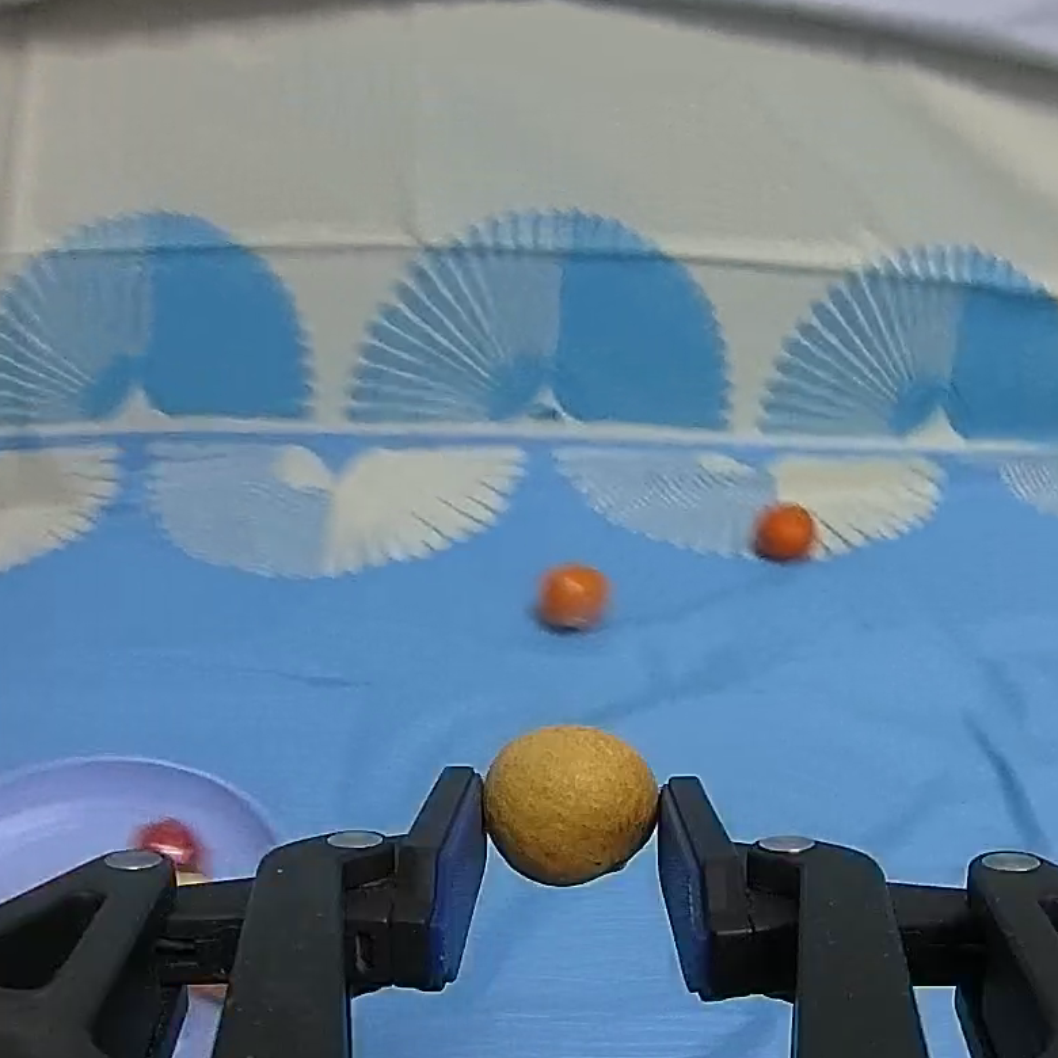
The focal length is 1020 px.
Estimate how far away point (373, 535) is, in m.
0.646
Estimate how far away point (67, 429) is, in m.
0.692
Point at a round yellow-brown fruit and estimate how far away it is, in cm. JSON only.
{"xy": [570, 798], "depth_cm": 13.2}
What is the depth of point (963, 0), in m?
0.624
